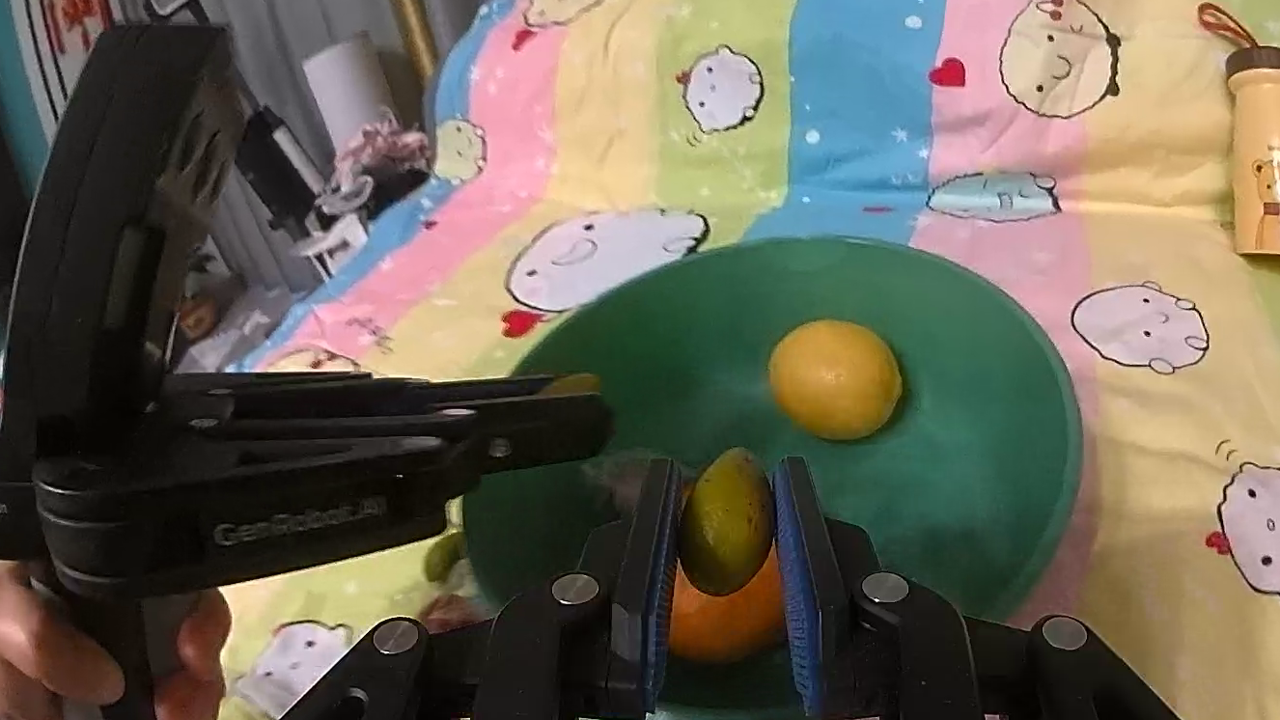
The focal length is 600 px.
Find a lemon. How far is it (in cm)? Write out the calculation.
Pixel: (833, 374)
Endpoints: (785, 336), (886, 421)
Size in pixels = sqrt((886 - 785)^2 + (421 - 336)^2) = 132 px
Actual size ≈ 5.7 cm
Depth = focal length * actual size / size in pixels = 600 * 5.7 / 132 = 25.9 cm
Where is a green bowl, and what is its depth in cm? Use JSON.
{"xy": [961, 491], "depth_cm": 22.1}
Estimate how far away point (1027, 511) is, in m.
0.174
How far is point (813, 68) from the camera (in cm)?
44.4
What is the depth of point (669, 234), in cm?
46.1
